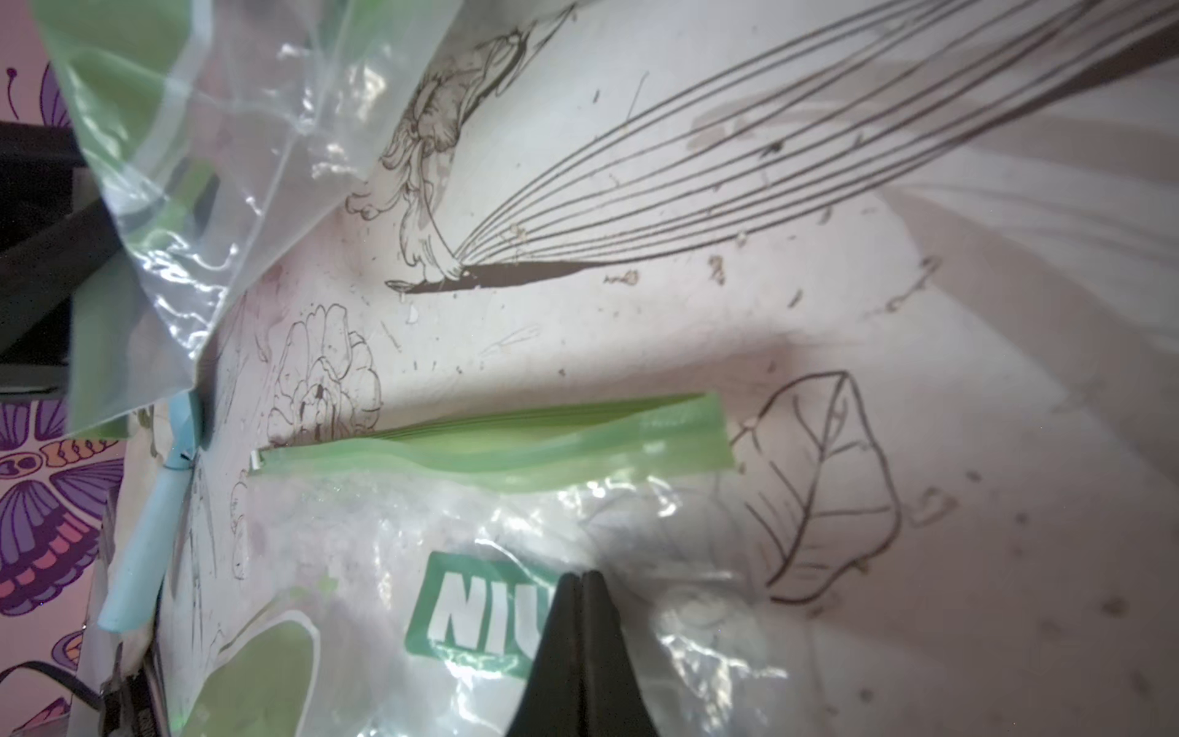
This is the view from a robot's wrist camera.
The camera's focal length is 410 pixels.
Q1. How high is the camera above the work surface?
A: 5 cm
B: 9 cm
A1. B

